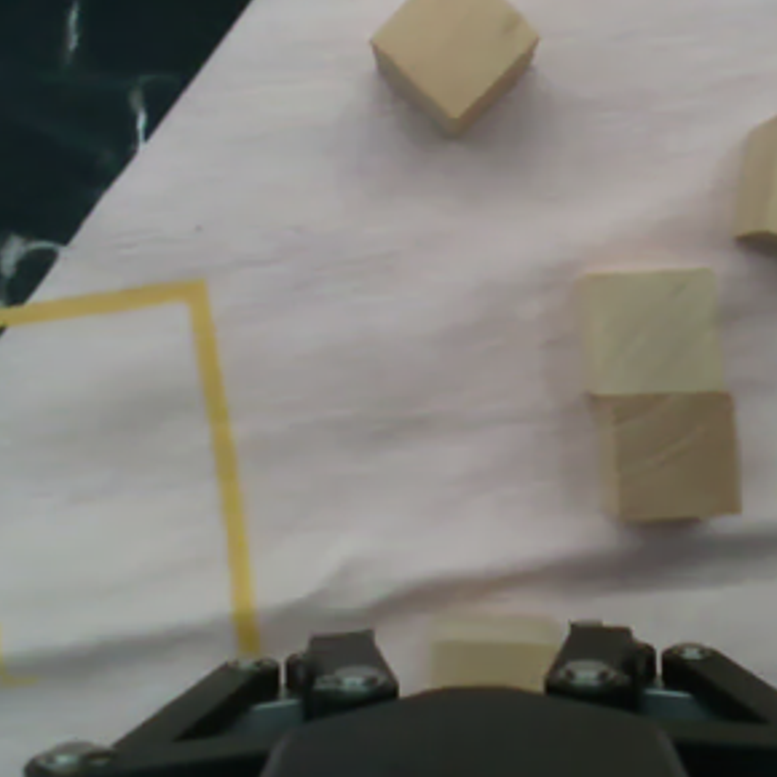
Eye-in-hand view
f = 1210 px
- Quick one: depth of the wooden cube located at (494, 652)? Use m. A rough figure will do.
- 0.29 m.
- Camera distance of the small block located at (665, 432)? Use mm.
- I'd estimate 291 mm.
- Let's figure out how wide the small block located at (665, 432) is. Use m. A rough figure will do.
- 0.03 m
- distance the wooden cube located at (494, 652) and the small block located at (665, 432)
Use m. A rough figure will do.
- I get 0.07 m.
